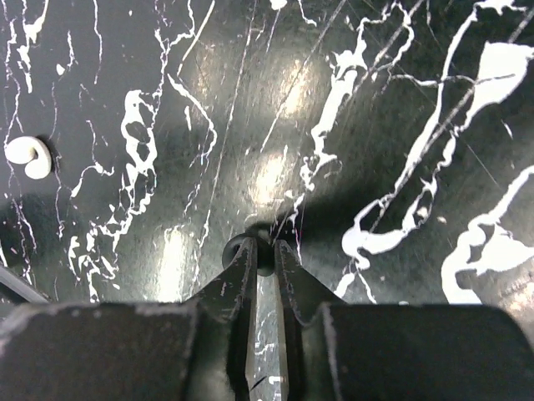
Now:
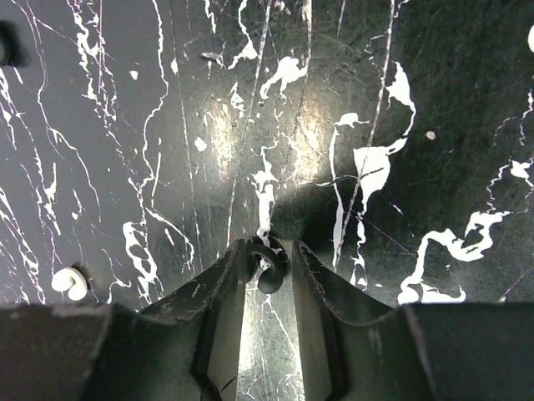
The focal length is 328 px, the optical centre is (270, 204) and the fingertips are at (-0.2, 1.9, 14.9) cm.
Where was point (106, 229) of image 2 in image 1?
[101, 94]
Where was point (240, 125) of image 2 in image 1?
out of view
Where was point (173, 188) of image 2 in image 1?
[217, 54]
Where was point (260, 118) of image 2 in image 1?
out of view
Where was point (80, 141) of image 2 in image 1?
out of view
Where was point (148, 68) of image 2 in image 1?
out of view
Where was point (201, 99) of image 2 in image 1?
out of view
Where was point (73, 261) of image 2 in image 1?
[41, 130]
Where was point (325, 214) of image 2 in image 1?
[412, 121]
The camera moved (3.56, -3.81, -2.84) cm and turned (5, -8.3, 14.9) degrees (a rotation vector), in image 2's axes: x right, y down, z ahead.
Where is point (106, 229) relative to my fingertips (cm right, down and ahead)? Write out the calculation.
In image 1: (101, 94)
Lens distortion: small
Corrected for the turn = (101, 94) rotated by (-5, 8.3, -14.9) degrees = (143, 168)
Shift in y = 168 - 229 = -61 px
Pixels from centre = 168 - 204 = -36 px
Depth = (focal length * move down - pixels from centre * move ahead) / shift = (328 * (-3.81) - (-36) * (-2.84)) / (-61) = (-1249.68 - 102.24) / (-61) = -1351.92 / (-61) = 22.2 cm
Right of the camera = (x - centre x) * depth / focal length = (106 - 270) * 22.2 / 328 = -11.1 cm
Down from the camera = (y - centre y) * depth / focal length = (229 - 204) * 22.2 / 328 = 1.7 cm
Offset = (right, down, depth) - fingertips = (-11.1, 1.7, 22.2) - (-0.2, 1.9, 14.9) = (-10.9, -0.2, 7.3) cm
Is that point where the fingertips would close? no
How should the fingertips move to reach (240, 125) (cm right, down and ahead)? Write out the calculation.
In image 1: out of view, so can't triangulate
Depth: about 14.3 cm
Right of the camera = (x - centre x) * depth / focal length = (240 - 270) * 14.3 / 328 = -1.3 cm
Down from the camera = (y - centre y) * depth / focal length = (125 - 204) * 14.3 / 328 = -3.4 cm
Offset = (right, down, depth) - fingertips = (-1.3, -3.4, 14.3) - (-0.2, 1.9, 14.9) = (-1.1, -5.3, -0.6) cm
Is that point where the fingertips would close? no
